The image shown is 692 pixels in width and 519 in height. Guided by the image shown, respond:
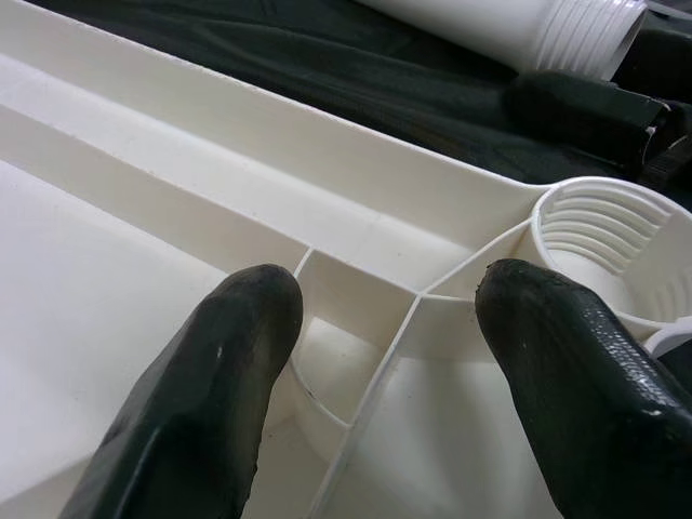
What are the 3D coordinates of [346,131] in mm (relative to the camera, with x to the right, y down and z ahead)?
(-3, -46, 169)

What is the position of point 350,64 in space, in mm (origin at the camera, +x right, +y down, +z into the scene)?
(-2, -91, 213)

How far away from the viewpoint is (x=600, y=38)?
0.190m

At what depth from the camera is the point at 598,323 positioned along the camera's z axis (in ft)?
0.219

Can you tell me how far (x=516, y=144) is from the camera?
18.4 cm

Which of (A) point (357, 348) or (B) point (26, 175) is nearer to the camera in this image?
(A) point (357, 348)

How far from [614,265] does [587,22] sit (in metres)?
0.119

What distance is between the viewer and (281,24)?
23.0cm

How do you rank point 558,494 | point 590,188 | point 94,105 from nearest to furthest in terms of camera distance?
1. point 558,494
2. point 590,188
3. point 94,105

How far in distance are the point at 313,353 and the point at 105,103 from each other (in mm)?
152

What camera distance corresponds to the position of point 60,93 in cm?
19.1

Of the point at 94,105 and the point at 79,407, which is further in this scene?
the point at 94,105

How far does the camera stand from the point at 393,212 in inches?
6.24

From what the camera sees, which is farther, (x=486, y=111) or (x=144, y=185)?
(x=486, y=111)

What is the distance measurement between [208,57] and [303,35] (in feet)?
0.168

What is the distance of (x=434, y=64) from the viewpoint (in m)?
0.223

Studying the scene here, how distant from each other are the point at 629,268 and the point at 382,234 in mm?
77

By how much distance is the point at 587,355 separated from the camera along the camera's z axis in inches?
2.51

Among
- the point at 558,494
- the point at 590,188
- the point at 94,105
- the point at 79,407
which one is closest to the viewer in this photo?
the point at 558,494

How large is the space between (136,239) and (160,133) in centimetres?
5.5

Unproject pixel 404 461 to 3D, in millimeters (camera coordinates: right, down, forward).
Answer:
(12, 49, 103)

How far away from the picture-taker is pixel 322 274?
12.3 cm

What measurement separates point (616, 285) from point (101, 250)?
0.165 metres
